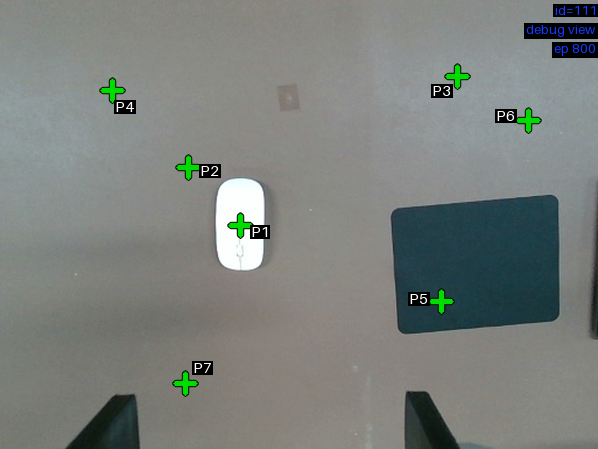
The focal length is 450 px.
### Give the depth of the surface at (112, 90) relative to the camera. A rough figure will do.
approx. 54 cm

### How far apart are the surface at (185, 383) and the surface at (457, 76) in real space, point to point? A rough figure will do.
approx. 51 cm

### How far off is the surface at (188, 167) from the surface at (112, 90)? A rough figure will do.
approx. 13 cm

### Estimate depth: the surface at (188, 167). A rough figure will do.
approx. 55 cm

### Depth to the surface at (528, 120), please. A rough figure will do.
approx. 54 cm

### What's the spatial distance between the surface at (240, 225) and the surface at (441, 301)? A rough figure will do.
approx. 27 cm

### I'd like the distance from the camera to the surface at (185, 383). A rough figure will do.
approx. 59 cm

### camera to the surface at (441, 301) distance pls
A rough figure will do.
approx. 57 cm

